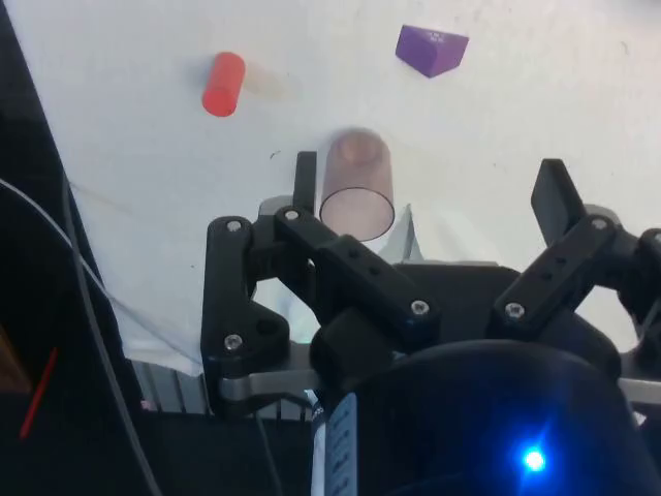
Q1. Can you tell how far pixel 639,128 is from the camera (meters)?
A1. 0.599 meters.

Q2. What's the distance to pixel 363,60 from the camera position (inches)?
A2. 22.0 inches.

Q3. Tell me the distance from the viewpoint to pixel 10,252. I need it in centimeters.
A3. 128.3 centimeters.

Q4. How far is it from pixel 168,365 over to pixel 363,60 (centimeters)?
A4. 57.2 centimeters.

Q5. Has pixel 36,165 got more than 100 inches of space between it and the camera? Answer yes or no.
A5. No.

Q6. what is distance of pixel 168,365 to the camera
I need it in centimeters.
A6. 93.6 centimeters.

